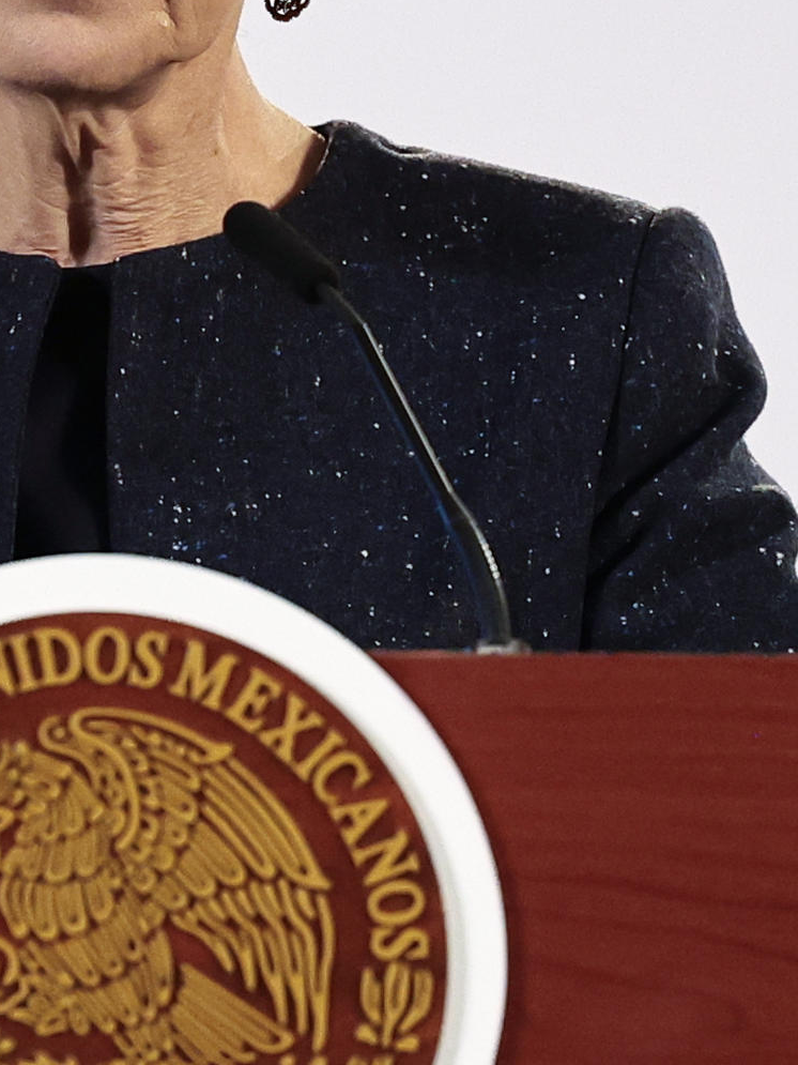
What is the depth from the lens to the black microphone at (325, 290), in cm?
457.6
